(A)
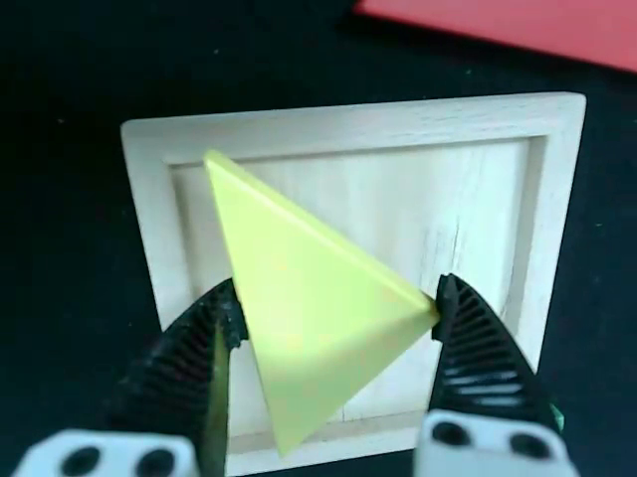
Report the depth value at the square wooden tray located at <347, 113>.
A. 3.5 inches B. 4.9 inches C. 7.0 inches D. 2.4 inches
B.

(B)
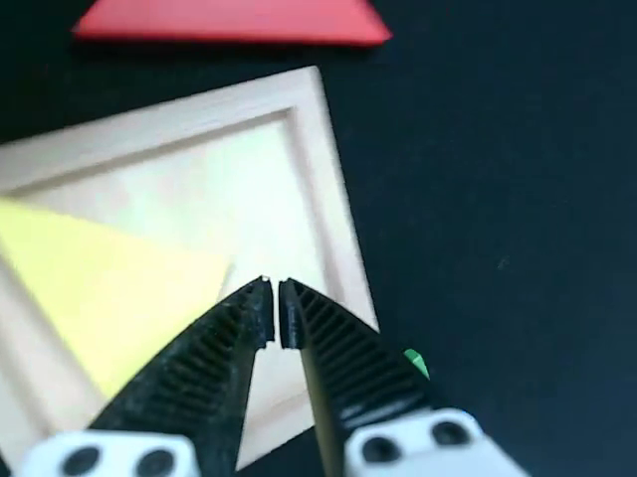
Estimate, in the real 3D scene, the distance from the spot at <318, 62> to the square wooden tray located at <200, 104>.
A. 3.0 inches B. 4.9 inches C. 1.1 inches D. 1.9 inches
D.

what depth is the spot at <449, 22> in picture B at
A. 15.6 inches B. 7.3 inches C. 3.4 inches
B.

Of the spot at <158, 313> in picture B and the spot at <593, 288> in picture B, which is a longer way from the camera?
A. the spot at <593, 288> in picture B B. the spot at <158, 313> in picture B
A.

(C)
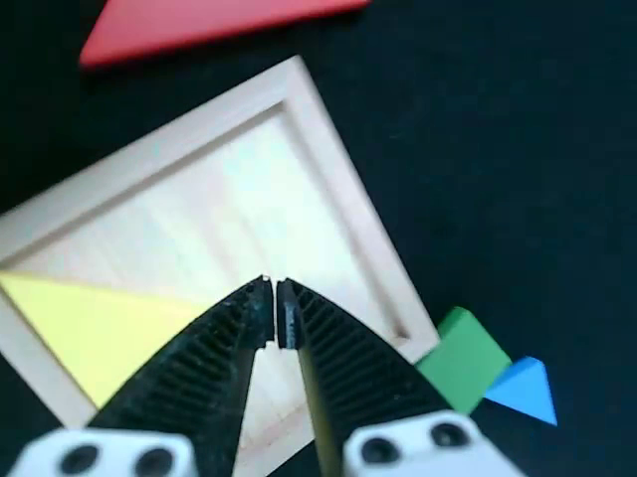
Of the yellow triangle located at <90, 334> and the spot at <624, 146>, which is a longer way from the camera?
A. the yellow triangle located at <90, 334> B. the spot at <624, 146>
B.

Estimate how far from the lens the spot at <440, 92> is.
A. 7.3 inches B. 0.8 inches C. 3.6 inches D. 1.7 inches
A.

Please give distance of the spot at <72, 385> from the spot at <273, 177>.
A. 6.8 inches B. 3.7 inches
B.

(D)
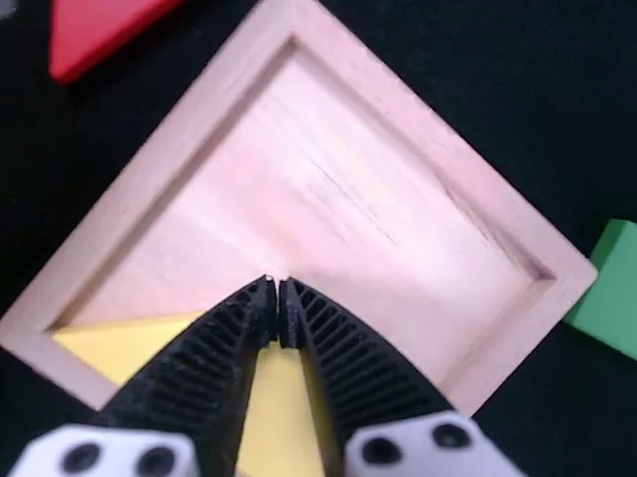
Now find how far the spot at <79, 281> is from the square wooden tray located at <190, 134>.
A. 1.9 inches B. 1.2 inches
A.

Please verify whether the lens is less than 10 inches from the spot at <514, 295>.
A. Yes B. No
A.

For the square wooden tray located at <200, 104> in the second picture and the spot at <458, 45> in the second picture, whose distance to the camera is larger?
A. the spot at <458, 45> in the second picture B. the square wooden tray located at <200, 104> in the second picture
A.

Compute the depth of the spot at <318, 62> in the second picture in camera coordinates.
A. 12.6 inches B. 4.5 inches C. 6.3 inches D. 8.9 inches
C.

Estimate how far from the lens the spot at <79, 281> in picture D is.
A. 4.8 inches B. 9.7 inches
A.

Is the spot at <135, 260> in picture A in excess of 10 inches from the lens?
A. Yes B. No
B.

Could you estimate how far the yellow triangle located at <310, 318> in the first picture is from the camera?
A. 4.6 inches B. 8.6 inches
A.

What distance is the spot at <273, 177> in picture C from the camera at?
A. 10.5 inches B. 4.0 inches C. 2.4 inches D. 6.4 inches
D.

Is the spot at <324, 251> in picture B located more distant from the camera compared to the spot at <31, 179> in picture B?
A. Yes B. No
A.

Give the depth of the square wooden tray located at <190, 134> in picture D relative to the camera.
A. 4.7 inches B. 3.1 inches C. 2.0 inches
A.

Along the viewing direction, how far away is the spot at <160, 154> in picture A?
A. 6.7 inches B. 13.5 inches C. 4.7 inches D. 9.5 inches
C.

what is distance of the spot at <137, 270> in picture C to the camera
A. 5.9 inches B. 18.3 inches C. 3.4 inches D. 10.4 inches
A.

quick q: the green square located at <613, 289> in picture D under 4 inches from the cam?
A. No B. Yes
A.

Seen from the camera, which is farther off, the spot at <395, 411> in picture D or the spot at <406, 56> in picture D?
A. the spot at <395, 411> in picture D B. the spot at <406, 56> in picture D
B.

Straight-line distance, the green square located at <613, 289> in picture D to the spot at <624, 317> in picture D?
0.4 inches.

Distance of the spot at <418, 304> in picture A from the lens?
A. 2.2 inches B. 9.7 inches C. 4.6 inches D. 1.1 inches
C.

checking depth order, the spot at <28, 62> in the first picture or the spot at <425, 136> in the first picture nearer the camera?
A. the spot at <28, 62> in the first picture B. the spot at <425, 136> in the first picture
A.

